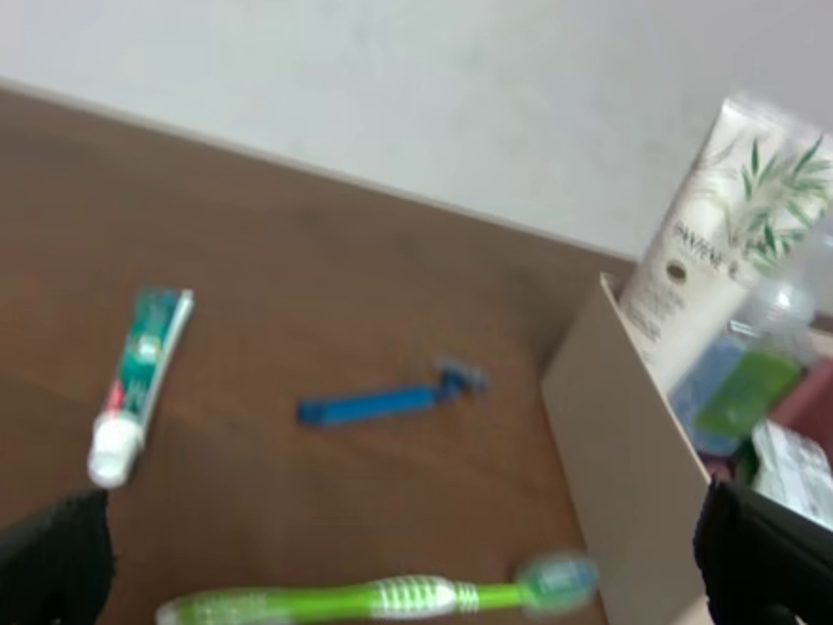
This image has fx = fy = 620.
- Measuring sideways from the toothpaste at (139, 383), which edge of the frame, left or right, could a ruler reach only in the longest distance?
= right
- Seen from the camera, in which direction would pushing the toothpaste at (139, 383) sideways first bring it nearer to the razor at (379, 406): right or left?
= right
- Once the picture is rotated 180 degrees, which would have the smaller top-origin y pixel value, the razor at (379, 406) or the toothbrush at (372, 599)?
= the toothbrush
